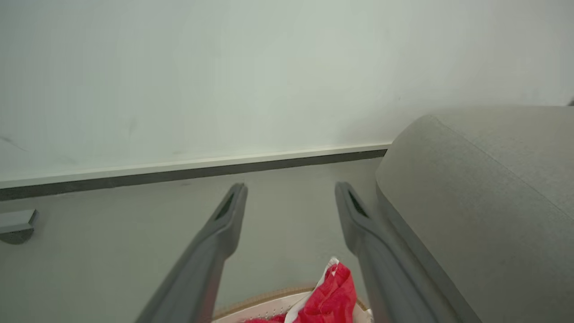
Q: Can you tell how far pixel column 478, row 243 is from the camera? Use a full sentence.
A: Seen from the camera, pixel column 478, row 243 lies at a depth of 34.3 cm.
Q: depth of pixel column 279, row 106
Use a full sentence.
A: In this image, the depth of pixel column 279, row 106 is roughly 56.3 cm.
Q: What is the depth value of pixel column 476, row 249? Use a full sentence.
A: Pixel column 476, row 249 lies at roughly 34.7 cm from the camera.
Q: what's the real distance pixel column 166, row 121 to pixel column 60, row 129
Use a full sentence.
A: Going straight from pixel column 166, row 121 to pixel column 60, row 129 covers 20.4 cm.
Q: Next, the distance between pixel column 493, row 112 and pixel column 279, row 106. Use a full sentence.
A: Measured in 3D, the distance from pixel column 493, row 112 to pixel column 279, row 106 is 45.9 cm.
